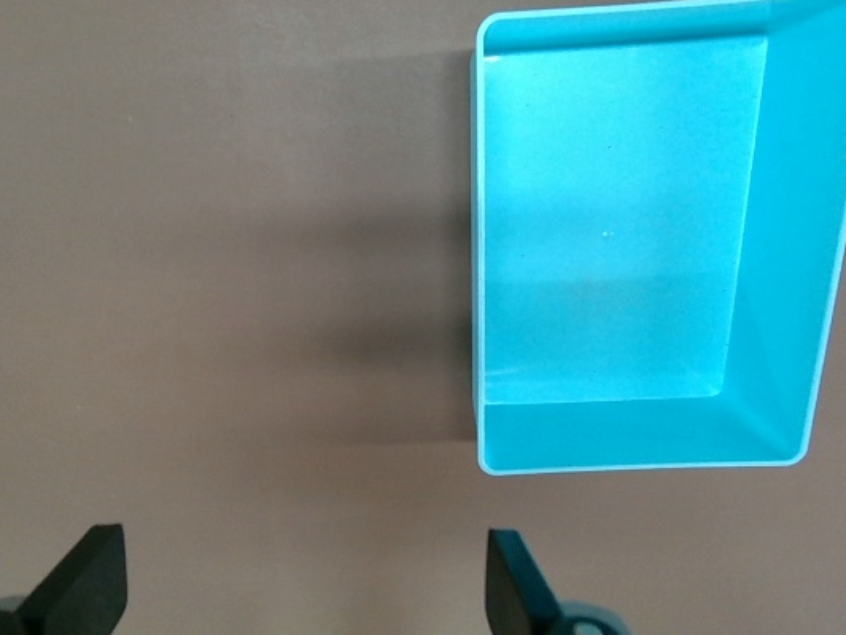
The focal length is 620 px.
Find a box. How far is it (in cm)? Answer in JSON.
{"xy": [635, 229], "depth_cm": 50.5}
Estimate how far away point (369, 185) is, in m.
0.50
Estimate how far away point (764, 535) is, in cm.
57.9
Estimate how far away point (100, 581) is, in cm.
13.5
